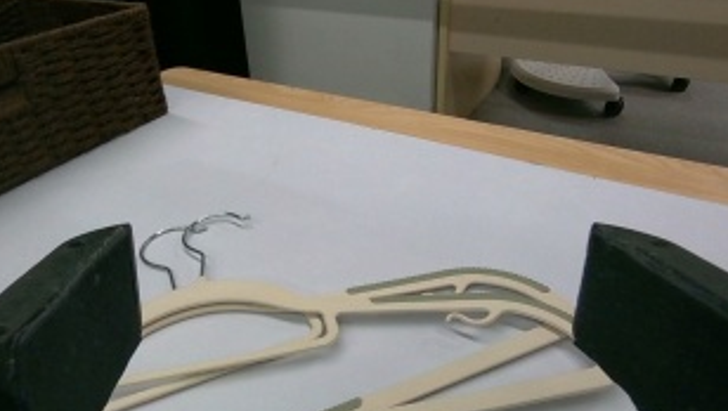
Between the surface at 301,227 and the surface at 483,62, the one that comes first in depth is the surface at 301,227.
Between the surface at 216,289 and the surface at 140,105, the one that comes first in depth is the surface at 216,289.
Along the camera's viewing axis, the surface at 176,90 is 62.0 centimetres out.
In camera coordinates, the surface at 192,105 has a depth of 58.0 centimetres.
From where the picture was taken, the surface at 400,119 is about 56.3 centimetres away.
